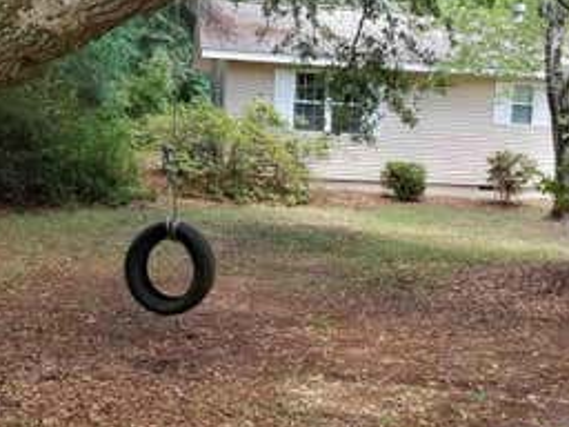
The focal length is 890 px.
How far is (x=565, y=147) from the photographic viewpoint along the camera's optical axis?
584 inches

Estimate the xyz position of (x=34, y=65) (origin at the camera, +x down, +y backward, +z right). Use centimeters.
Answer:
(-48, -306, -81)

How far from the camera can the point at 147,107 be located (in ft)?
69.5

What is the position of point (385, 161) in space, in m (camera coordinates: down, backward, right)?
(-1.20, -20.31, 2.33)

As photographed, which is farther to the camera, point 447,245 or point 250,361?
point 447,245

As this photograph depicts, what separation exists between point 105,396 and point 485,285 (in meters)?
4.93

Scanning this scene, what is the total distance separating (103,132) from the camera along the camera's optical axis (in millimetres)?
14214

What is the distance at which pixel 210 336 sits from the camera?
246 inches

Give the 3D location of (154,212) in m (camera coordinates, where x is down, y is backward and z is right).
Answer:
(-0.01, -13.69, -1.90)

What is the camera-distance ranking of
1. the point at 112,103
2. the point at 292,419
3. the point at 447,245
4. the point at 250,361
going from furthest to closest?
the point at 112,103 > the point at 447,245 > the point at 250,361 > the point at 292,419

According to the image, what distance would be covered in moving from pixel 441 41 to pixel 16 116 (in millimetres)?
10167

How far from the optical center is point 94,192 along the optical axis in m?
13.9

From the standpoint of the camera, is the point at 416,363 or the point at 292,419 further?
the point at 416,363

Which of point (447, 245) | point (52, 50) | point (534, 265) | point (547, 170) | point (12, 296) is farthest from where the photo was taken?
point (547, 170)

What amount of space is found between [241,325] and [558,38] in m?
10.4

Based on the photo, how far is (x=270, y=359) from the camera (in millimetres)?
5671

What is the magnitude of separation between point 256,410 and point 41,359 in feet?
4.95

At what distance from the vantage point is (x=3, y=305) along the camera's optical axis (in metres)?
6.92

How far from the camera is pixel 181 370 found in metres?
5.32

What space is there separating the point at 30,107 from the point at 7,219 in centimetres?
179

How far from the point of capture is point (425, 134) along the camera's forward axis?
20332 mm

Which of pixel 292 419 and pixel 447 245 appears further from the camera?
pixel 447 245

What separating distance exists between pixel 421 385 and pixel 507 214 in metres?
12.1
